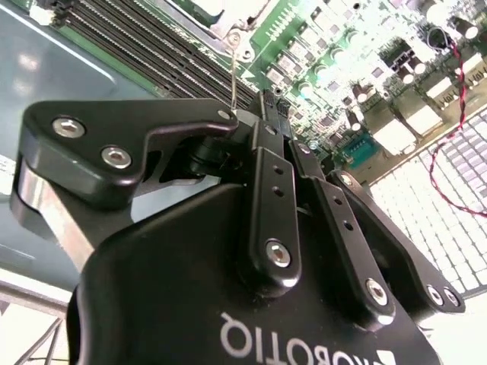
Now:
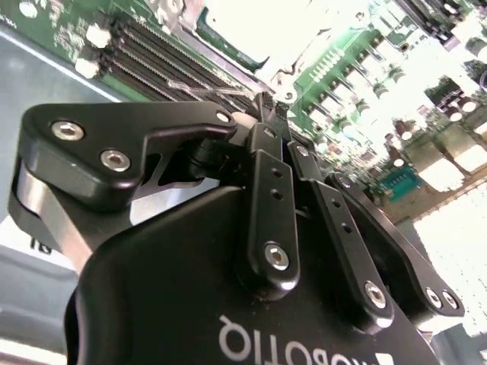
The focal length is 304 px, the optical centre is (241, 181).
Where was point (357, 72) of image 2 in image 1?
[311, 30]
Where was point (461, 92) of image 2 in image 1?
[412, 52]
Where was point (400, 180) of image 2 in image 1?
[360, 146]
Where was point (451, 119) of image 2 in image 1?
[404, 81]
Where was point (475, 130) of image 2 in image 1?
[428, 93]
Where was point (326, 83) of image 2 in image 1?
[283, 42]
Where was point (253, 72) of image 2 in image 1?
[209, 27]
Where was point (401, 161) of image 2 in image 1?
[358, 125]
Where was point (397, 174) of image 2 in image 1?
[357, 141]
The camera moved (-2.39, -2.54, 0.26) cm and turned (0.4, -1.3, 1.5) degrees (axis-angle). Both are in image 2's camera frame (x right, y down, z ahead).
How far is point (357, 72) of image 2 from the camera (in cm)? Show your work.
Same point in image 1: (311, 30)
Lens distortion: small
With the camera's turn undone = (311, 30) rotated by (-0.4, 1.3, -1.5) degrees = (314, 30)
Parallax in x = 314 − 357 = -43 px
Pixels from centre = 314 − 241 = 73 px
Depth = (focal length × move right − pixels from centre × move ahead) / parallax = (304 × (-2.39) − 73 × 0.26) / (-43) = (-726.56 − 18.98) / (-43) = -745.54 / (-43) = 17.3 cm
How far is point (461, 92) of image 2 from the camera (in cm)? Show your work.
Same point in image 1: (412, 52)
Lens distortion: small
With the camera's turn undone = (412, 52) rotated by (-0.4, 1.3, -1.5) degrees = (417, 48)
Parallax in x = 417 − 461 = -44 px
Pixels from centre = 417 − 241 = 176 px
Depth = (focal length × move right − pixels from centre × move ahead) / parallax = (304 × (-2.39) − 176 × 0.26) / (-44) = (-726.56 − 45.76) / (-44) = -772.32 / (-44) = 17.6 cm
